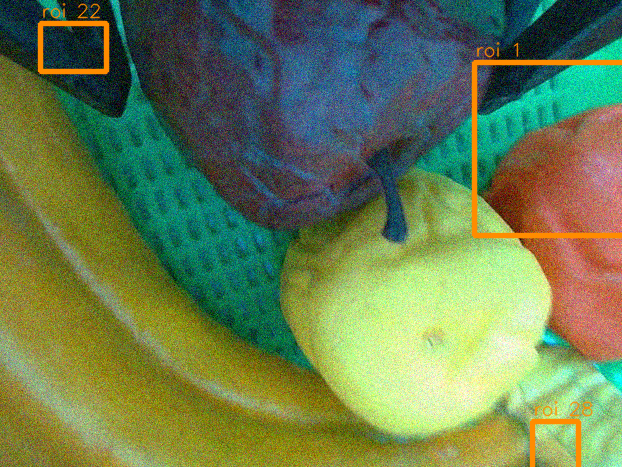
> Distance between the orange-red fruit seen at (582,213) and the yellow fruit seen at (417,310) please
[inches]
My estimate is 2 in.
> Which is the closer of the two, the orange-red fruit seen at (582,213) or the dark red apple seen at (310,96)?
Going with the dark red apple.
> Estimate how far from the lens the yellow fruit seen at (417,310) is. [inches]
3 in or so.
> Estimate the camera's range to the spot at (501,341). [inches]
3 in.
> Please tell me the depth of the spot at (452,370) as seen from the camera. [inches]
3 in or so.
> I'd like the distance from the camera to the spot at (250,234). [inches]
The depth is 5 in.
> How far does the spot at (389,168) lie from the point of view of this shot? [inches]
It's 3 in away.
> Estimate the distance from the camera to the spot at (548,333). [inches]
It's 4 in away.
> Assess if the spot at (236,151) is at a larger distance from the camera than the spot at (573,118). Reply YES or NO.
NO
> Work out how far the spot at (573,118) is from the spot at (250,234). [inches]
They're about 4 in apart.
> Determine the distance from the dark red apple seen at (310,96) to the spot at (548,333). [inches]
Looks like 4 in.
